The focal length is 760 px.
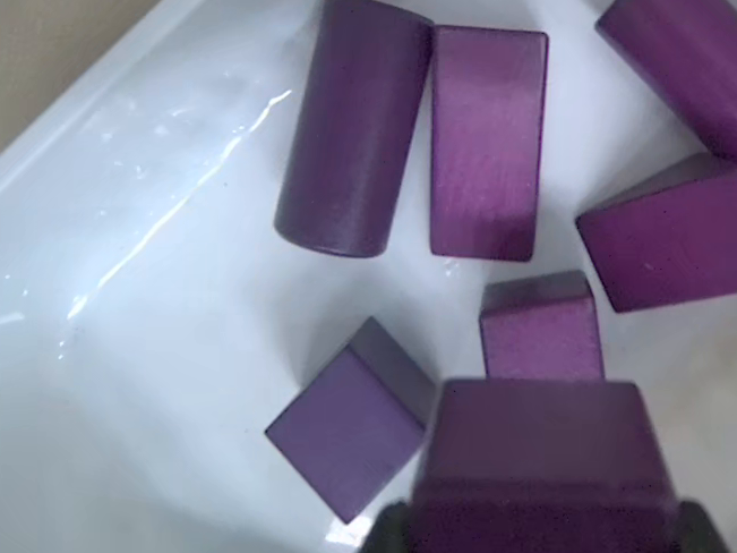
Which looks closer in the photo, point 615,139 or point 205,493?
point 615,139

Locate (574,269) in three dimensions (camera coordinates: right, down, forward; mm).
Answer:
(59, -2, 215)

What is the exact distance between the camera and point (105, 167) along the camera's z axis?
200 mm

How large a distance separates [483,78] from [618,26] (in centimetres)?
3.6

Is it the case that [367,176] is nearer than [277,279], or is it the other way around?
[367,176]

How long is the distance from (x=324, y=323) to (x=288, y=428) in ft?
0.112

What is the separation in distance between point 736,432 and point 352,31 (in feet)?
0.434

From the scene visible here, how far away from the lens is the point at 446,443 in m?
0.095

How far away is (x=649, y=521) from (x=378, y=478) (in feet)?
0.414

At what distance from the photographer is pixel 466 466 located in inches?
3.57

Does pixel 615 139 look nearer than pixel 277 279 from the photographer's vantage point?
Yes

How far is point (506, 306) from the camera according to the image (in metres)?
0.193

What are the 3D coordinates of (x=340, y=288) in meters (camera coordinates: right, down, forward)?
(-0.006, 0.002, 0.230)

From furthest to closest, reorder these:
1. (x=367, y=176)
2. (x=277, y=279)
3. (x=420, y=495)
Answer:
(x=277, y=279) → (x=367, y=176) → (x=420, y=495)

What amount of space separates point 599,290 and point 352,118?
84mm

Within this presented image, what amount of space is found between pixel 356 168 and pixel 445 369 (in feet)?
0.217

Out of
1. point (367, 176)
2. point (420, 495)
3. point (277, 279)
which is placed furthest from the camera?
point (277, 279)

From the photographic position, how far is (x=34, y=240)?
0.205 metres

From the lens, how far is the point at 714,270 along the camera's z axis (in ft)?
0.585

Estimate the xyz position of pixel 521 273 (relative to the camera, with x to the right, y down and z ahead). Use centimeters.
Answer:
(4.4, -0.1, 21.9)

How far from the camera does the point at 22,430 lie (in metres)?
0.229

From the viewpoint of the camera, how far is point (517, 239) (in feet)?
0.688

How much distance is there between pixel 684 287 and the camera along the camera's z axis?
18.8cm
